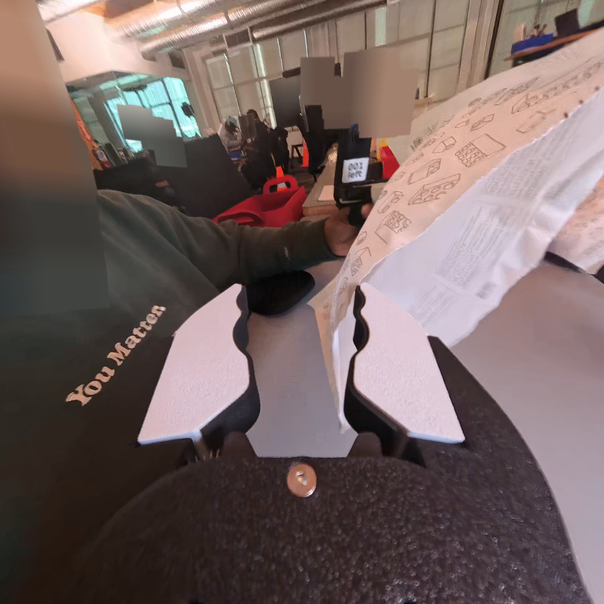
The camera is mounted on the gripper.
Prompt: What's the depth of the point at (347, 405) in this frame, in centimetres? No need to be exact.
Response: about 8cm

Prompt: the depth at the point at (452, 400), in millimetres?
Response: about 69mm

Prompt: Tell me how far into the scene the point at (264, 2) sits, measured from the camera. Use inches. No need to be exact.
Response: about 160in

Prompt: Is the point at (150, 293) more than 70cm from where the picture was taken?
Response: nope

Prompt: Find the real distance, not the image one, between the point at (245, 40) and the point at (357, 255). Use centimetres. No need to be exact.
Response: about 709cm

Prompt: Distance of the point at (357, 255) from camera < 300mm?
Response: yep

